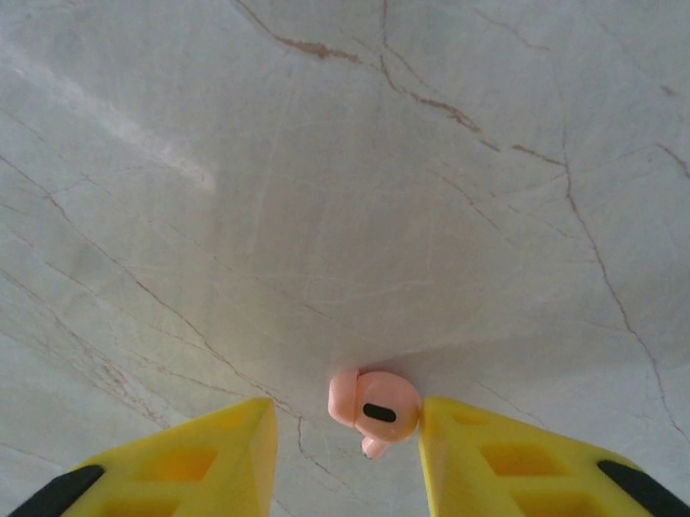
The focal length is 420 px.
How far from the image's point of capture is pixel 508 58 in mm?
64

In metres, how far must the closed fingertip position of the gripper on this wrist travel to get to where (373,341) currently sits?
0.018

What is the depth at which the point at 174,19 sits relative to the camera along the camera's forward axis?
0.204ft

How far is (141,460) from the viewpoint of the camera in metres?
0.066

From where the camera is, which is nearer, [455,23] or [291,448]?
[455,23]

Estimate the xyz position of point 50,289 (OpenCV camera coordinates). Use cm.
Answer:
(-6.3, 0.6, 9.1)

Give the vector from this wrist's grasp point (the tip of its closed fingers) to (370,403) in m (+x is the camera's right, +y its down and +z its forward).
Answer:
(0.005, -0.003, 0.003)

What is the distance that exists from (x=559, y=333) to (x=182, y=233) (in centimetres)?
8.3

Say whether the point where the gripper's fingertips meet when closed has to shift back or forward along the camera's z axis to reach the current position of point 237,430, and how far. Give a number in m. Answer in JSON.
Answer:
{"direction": "back", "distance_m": 0.018}

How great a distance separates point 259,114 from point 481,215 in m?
0.043

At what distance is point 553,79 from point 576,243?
0.032 m

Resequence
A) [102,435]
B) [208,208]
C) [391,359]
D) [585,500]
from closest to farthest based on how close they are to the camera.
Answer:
[585,500] → [208,208] → [391,359] → [102,435]

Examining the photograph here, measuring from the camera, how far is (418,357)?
99mm

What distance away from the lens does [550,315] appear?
3.58 inches

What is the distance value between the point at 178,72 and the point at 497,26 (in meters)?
0.049

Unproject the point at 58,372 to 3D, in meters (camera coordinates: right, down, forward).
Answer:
(-0.071, 0.028, 0.106)

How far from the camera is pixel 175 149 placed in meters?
0.073

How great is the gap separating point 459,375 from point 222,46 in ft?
0.280

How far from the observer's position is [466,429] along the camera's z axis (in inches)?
2.90

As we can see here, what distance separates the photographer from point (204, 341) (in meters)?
0.099

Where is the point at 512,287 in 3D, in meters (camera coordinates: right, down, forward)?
(0.036, 0.006, 0.087)

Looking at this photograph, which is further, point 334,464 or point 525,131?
point 334,464

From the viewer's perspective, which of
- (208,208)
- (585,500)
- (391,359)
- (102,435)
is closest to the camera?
(585,500)

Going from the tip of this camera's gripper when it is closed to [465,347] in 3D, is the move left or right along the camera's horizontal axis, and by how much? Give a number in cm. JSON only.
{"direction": "right", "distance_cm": 2.7}

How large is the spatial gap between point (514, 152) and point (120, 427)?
0.399 feet

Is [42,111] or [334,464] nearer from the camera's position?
[42,111]

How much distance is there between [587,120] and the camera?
6.8 cm
